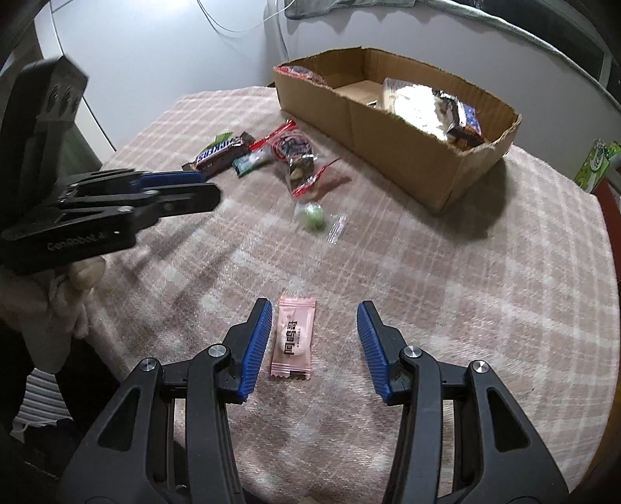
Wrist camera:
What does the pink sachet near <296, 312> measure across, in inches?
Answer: 0.8 inches
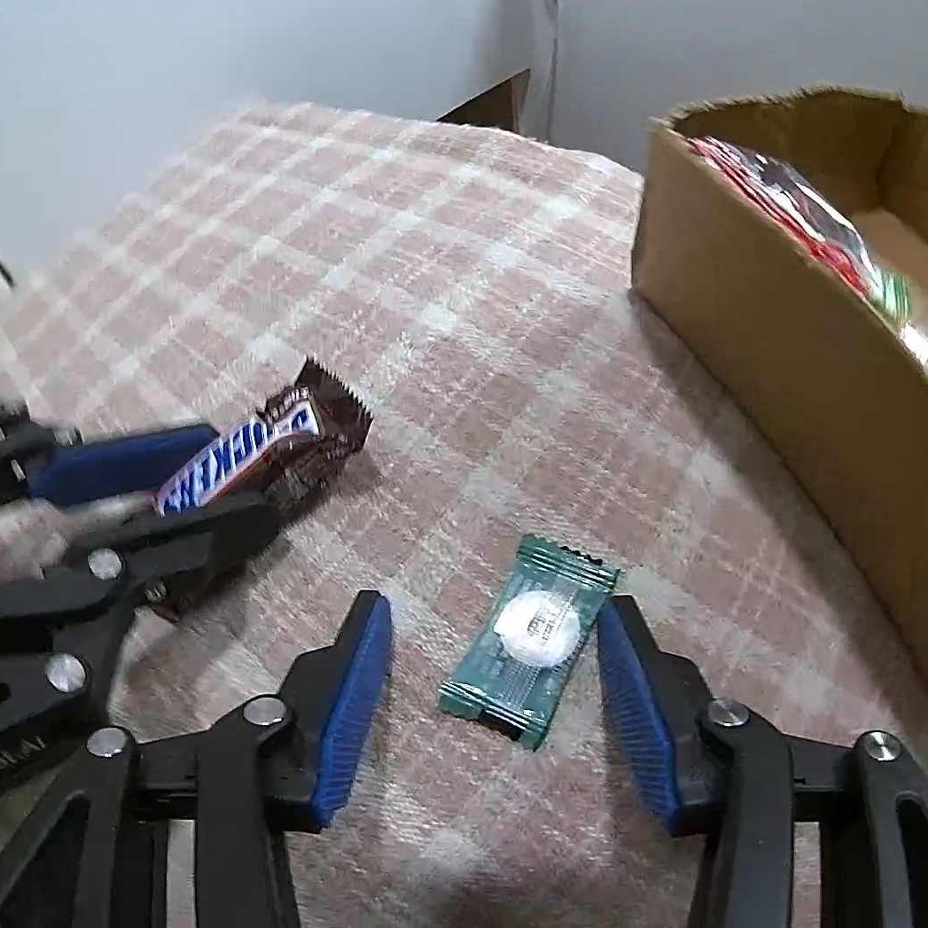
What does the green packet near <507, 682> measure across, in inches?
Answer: 0.9 inches
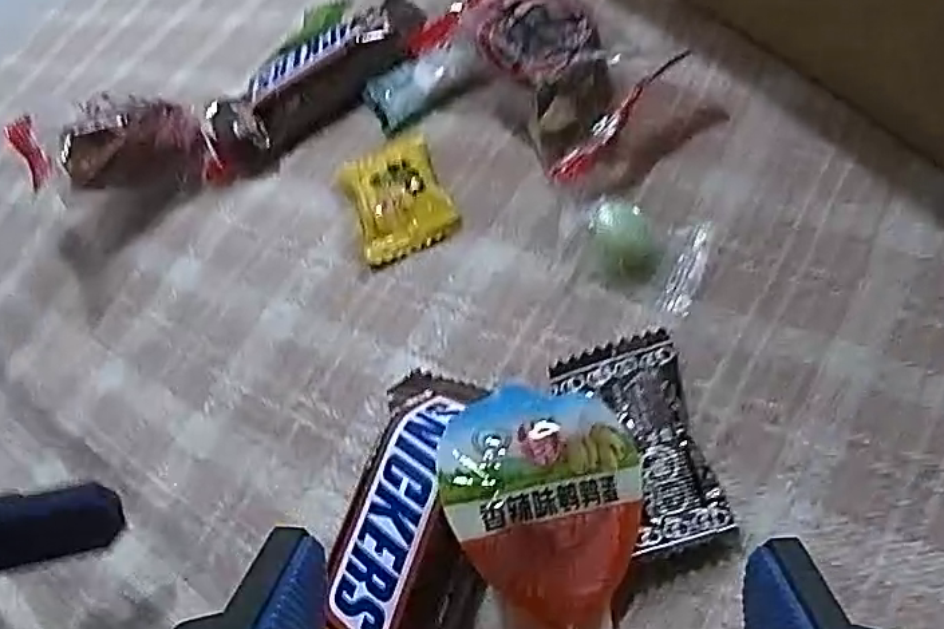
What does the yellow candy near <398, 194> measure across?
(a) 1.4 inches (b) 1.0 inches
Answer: (b)
